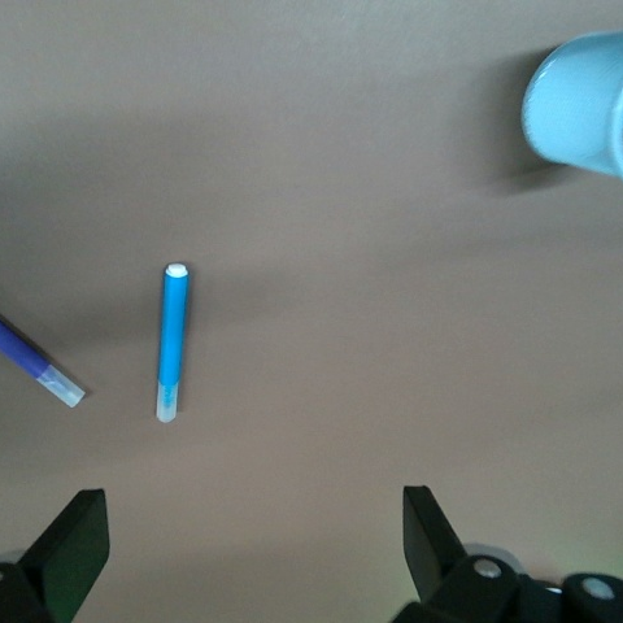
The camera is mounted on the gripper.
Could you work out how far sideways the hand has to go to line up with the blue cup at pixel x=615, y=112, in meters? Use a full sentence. Lining my fingers up with the blue cup at pixel x=615, y=112 takes a sideways move of 0.176 m right.
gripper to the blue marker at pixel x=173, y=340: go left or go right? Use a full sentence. Compared with the jaws, the blue marker at pixel x=173, y=340 is off to the left.
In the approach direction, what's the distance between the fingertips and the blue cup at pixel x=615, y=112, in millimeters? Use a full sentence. Looking down the gripper's axis, the fingertips are behind the blue cup at pixel x=615, y=112 by 103 mm.
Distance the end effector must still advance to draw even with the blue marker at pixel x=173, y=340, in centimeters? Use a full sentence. Ignoring sideways offset, the blue marker at pixel x=173, y=340 is ahead of the fingertips along the gripper's axis by 21.3 cm.
